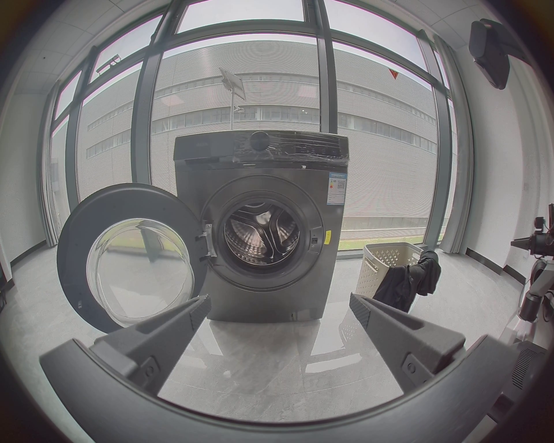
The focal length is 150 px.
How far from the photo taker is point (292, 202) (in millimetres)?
487

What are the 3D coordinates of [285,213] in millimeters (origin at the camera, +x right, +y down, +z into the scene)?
(32, -25, 515)

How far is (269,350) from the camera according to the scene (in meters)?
0.525

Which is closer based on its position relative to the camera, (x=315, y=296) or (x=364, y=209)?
(x=315, y=296)

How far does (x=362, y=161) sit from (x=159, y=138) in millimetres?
1696

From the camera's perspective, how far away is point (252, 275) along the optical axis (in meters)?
0.567

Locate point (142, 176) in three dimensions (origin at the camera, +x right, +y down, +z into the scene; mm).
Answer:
(-1086, -359, 934)

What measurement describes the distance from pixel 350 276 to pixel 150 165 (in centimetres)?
186.0

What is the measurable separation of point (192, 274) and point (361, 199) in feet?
4.287

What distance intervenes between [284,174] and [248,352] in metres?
0.724

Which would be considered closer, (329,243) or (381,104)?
(329,243)

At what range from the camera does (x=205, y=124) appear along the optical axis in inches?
37.47

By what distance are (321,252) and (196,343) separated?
2.279ft

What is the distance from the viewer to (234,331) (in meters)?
0.608

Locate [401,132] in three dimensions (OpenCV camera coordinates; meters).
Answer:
(1.161, -0.825, 1.001)

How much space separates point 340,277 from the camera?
3.363ft

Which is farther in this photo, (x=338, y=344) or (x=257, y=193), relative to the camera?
(x=338, y=344)

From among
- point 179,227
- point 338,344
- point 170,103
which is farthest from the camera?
point 170,103

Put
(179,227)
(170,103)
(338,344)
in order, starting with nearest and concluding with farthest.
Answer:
1. (179,227)
2. (338,344)
3. (170,103)

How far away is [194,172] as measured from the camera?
43.6cm

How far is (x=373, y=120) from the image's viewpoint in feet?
3.170

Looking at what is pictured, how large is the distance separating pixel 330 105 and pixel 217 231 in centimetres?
104.0

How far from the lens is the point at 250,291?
1.912 feet
